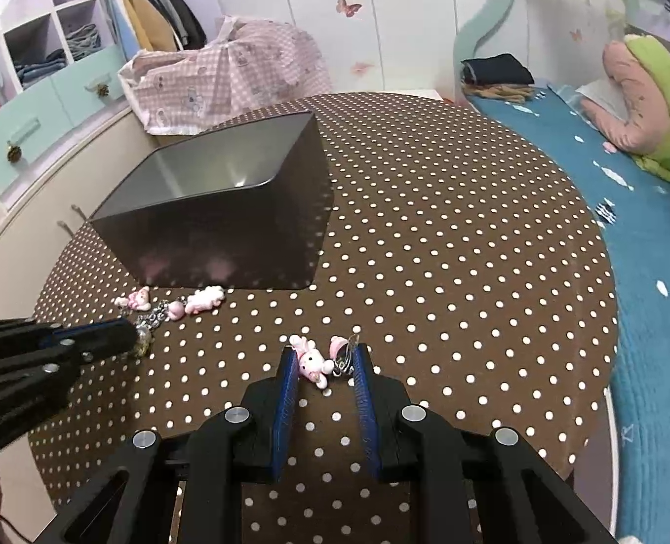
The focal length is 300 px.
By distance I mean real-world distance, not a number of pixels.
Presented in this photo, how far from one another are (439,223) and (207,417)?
17.4 centimetres

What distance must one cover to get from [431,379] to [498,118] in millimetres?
1179

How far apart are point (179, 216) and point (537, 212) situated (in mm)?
225

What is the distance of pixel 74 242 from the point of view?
29.4 centimetres

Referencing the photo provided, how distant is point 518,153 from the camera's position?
23.3 centimetres

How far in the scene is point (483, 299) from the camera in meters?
0.144

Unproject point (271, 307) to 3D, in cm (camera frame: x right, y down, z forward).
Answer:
(-3.5, 2.0, 16.5)

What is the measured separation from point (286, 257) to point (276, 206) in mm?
31

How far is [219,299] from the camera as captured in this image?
0.171 m

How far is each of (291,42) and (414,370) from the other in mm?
1352

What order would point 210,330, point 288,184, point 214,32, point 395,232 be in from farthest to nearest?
point 214,32, point 395,232, point 210,330, point 288,184

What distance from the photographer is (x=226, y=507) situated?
0.043 metres

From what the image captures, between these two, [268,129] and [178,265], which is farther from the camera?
[268,129]

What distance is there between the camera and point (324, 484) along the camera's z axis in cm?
10.0

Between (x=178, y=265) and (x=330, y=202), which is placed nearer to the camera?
(x=178, y=265)

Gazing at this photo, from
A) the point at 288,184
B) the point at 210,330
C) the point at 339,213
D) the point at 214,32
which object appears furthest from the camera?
the point at 214,32

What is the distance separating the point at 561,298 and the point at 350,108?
0.340 metres

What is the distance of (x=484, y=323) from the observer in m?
0.135

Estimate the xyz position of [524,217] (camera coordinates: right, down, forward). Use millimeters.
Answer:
(129, -38, 177)

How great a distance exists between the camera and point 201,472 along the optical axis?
0.051 meters

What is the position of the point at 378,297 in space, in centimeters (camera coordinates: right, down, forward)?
(2.3, 1.3, 15.7)

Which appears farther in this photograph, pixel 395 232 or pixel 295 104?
pixel 295 104

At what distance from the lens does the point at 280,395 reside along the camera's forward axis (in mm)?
85
